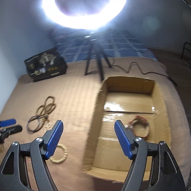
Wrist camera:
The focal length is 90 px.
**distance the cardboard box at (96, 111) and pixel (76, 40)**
100.7 centimeters

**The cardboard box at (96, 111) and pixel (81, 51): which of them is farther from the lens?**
pixel (81, 51)

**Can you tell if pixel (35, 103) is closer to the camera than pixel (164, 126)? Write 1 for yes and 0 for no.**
0

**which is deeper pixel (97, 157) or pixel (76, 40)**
pixel (76, 40)

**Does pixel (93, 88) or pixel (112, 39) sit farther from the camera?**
pixel (112, 39)

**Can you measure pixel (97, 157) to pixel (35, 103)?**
34.2 centimeters

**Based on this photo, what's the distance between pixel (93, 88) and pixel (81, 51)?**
45.8 centimeters

